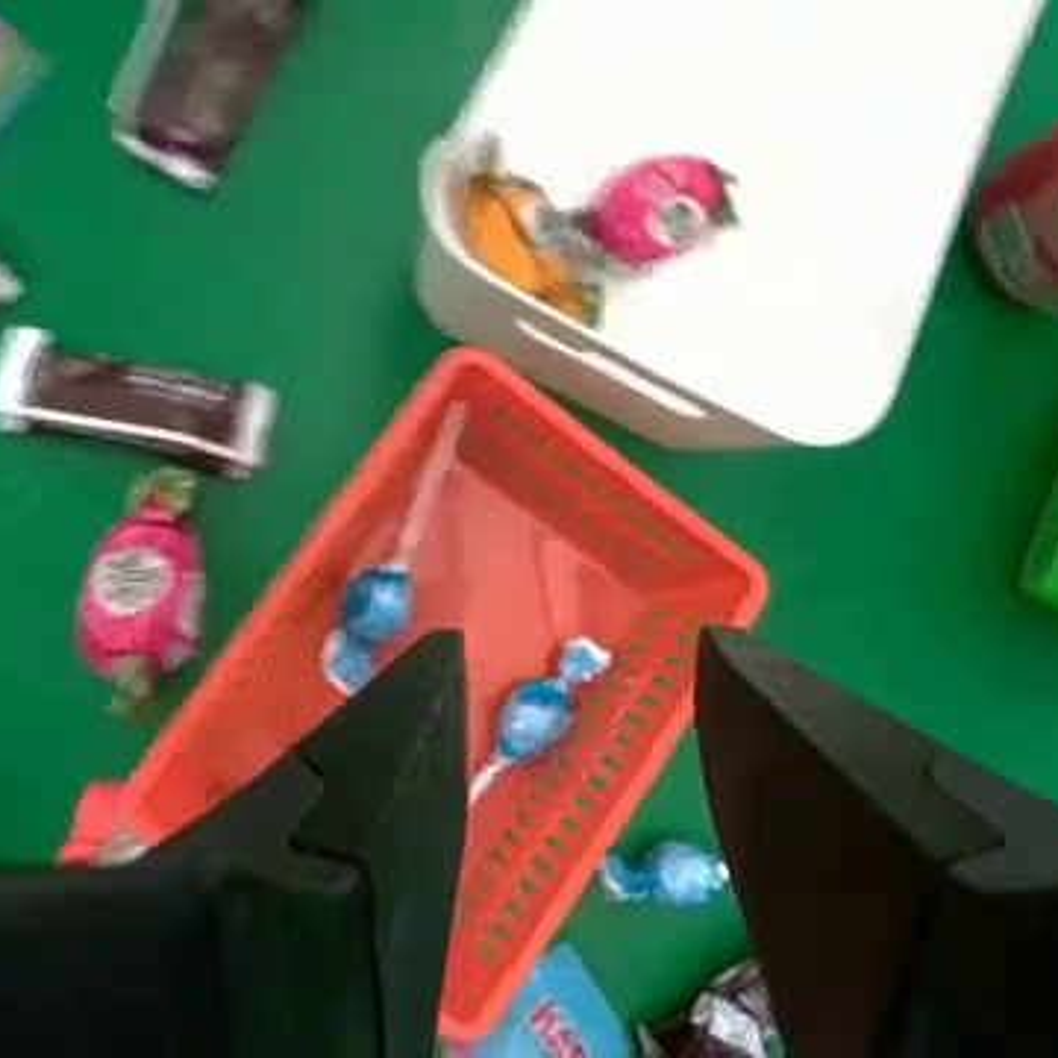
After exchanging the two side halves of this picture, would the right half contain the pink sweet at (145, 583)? yes
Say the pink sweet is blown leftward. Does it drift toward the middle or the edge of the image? the edge
